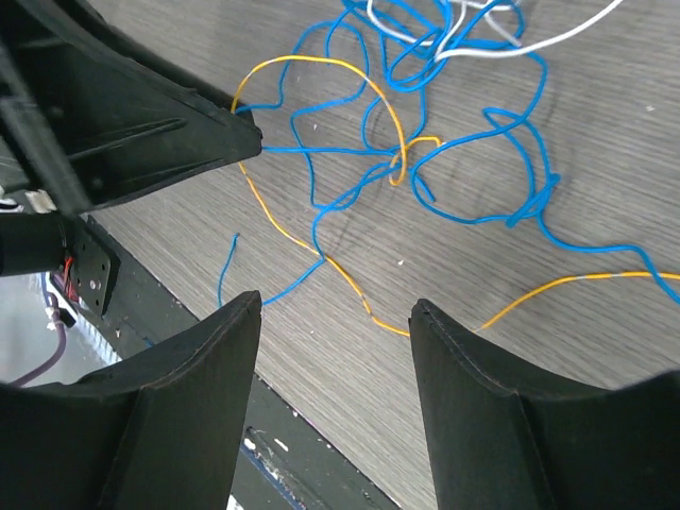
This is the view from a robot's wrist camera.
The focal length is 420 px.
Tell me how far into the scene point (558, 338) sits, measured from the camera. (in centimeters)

18 cm.

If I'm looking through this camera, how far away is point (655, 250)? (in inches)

6 in.

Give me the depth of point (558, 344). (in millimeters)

181 mm.

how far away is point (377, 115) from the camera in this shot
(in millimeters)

219 mm.

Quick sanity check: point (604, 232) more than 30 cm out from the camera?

No.

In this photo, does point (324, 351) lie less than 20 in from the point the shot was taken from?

Yes.

